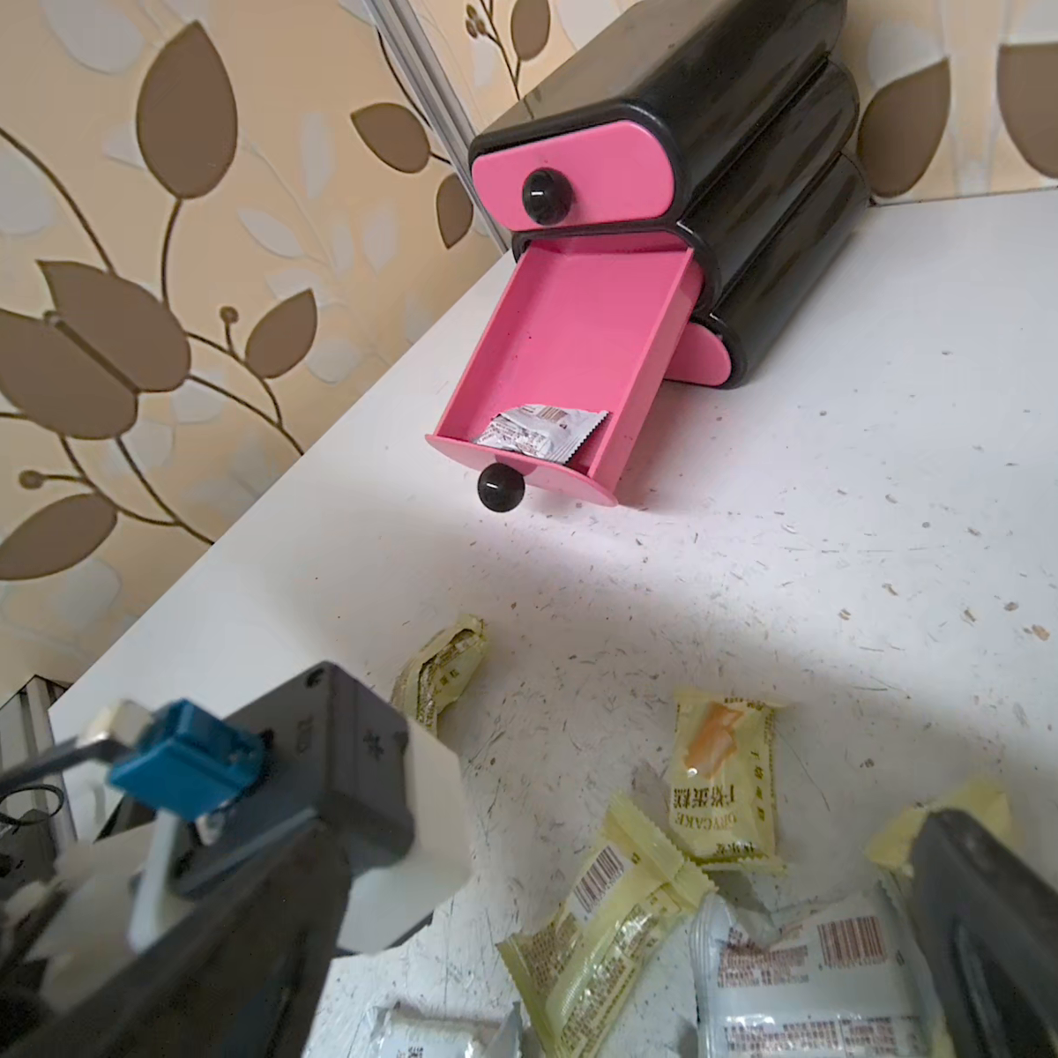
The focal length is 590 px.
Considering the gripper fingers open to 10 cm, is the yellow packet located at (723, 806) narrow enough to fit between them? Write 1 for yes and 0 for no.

1

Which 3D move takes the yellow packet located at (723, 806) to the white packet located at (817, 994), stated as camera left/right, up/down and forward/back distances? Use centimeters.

Right: 2.2 cm, down: 3.7 cm and back: 4.6 cm

